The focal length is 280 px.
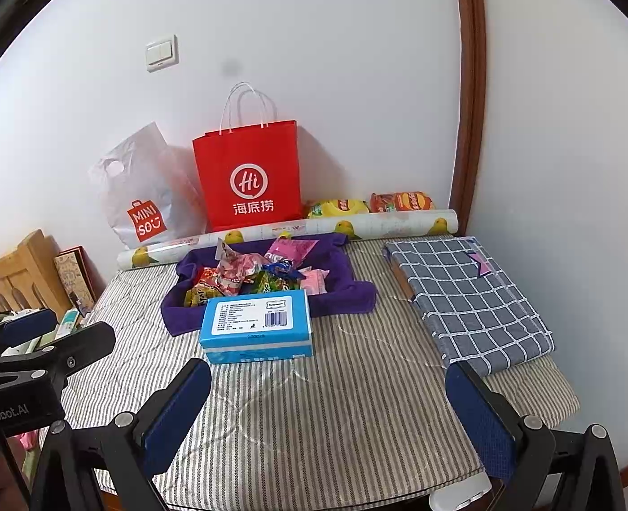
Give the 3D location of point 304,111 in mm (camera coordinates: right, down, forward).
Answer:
(-27, -360, 623)

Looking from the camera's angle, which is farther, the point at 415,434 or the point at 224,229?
the point at 224,229

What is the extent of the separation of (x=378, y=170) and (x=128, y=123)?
2.324 ft

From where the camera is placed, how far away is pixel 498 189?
59.2 centimetres

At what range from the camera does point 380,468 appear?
0.234m

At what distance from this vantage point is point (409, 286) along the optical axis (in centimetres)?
47.6

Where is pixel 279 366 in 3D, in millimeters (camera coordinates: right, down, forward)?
(-50, 154, 364)

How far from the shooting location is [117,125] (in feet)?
1.816

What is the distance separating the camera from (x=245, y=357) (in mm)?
366

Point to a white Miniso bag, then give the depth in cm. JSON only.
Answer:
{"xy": [143, 186], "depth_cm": 52.3}

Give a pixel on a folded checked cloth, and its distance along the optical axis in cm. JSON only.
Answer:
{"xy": [466, 290], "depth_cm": 44.2}

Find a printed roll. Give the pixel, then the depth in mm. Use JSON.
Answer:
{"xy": [297, 225], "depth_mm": 609}

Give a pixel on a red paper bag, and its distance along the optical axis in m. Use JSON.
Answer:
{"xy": [248, 173], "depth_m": 0.581}

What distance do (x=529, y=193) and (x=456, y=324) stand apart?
389 millimetres

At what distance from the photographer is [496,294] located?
42.8 cm

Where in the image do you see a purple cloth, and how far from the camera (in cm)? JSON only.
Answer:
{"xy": [179, 308], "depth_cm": 42.2}

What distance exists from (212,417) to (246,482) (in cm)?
10.0

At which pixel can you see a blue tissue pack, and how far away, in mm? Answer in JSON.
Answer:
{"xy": [258, 324], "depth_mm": 358}

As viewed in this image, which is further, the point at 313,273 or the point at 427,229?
the point at 427,229

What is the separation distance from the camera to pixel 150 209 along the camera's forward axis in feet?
1.846

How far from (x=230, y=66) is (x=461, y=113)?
62.0cm

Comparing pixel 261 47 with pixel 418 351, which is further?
pixel 261 47

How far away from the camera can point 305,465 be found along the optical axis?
243 millimetres
